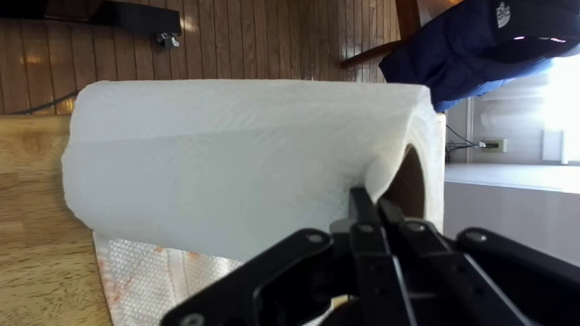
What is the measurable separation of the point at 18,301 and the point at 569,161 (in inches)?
109.60

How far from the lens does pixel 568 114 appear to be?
7.390ft

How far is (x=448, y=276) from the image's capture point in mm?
93

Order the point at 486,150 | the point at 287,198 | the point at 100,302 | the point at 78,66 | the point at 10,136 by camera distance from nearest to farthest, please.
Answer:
the point at 287,198, the point at 10,136, the point at 100,302, the point at 78,66, the point at 486,150

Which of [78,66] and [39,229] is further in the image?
[78,66]

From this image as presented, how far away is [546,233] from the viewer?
1.521 metres

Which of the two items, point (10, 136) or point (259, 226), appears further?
point (10, 136)

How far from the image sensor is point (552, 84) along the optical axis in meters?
2.313

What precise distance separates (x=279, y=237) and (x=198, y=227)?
54 mm

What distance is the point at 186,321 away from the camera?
0.282 feet

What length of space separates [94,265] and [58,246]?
35 mm

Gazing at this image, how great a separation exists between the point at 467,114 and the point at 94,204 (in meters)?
2.898

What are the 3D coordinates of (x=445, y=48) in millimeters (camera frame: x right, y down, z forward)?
(541, -397, 1266)

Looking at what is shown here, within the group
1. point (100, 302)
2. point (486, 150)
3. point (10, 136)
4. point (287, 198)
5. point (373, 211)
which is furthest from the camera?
point (486, 150)

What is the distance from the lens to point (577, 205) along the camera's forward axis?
143.3 cm

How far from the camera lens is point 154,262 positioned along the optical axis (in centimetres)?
37.0

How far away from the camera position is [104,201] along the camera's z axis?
253 millimetres

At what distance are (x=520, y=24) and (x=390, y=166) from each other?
4.085ft

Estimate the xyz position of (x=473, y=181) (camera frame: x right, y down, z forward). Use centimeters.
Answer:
(91.7, 9.2, 180.2)

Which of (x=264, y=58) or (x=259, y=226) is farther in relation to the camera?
(x=264, y=58)

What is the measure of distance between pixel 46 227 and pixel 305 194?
0.874 feet

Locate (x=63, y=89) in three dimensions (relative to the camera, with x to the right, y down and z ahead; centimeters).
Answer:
(-71.9, -23.4, 120.6)

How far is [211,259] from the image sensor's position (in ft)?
1.327
